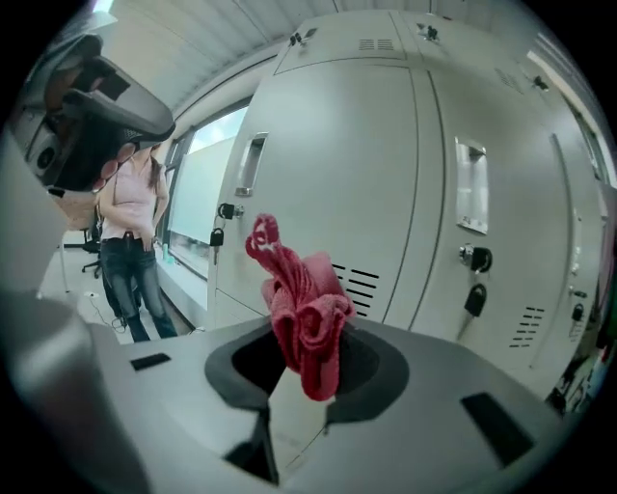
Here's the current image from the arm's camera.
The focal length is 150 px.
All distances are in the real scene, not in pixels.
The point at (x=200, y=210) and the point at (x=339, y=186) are 194.2 cm apart.
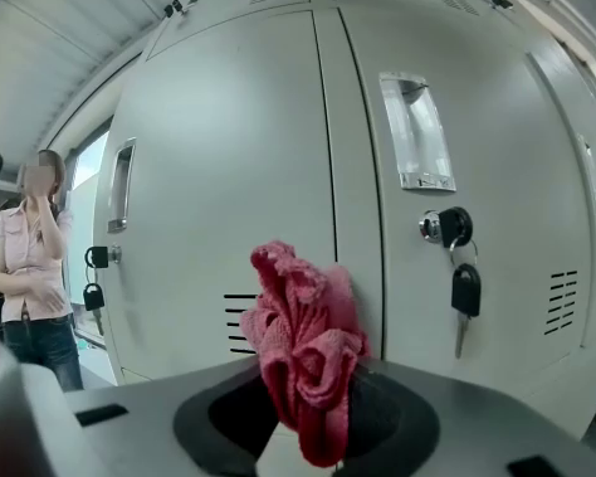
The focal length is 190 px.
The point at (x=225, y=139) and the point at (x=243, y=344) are 16.4 cm apart.
